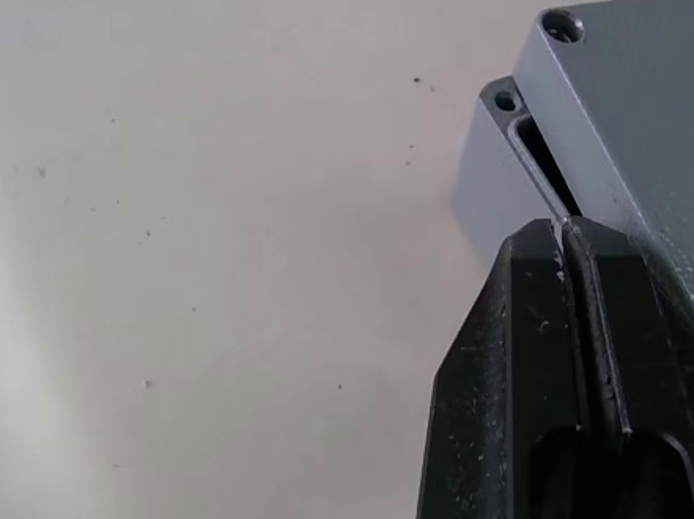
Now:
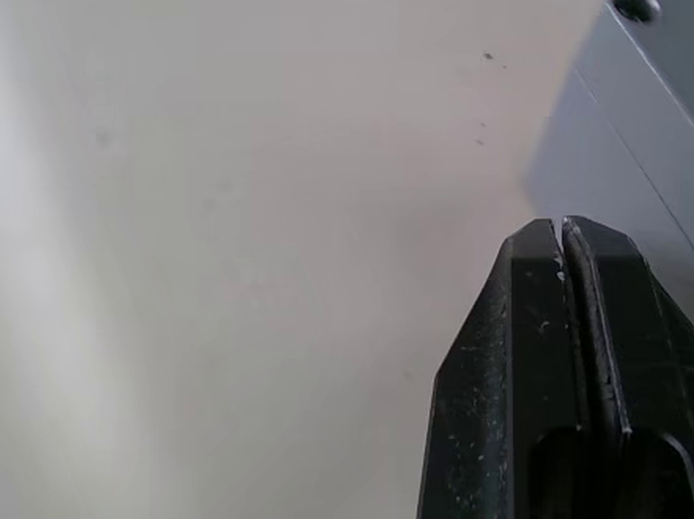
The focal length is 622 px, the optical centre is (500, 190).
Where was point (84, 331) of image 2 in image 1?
[24, 362]
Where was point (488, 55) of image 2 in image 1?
[417, 79]
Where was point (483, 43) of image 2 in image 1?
[412, 68]
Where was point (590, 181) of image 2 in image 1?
[500, 204]
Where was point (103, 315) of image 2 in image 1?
[43, 346]
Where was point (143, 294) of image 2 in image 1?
[83, 324]
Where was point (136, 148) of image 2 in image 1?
[72, 183]
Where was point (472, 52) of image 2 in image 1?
[401, 77]
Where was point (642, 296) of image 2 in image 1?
on the gripper
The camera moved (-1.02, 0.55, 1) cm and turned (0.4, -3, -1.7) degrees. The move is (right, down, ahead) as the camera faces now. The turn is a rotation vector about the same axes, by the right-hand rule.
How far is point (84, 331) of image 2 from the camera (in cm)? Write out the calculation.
Same point in image 1: (24, 362)
Lens distortion: too large to triangulate
Depth by eye ≈ 11.0 cm
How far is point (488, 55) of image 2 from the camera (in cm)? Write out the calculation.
Same point in image 1: (417, 79)
Lens distortion: small
Corrected for the turn = (417, 79) rotated by (-0.4, 3, 1.7) degrees = (453, 82)
Shift in x = 453 - 488 = -35 px
Pixels from centre = 453 - 500 = -47 px
Depth = (focal length * move right - pixels from centre * move ahead) / shift = (622 * (-1.02) - (-47) * 1) / (-35) = (-634.44 - (-47)) / (-35) = -587.44 / (-35) = 16.8 cm
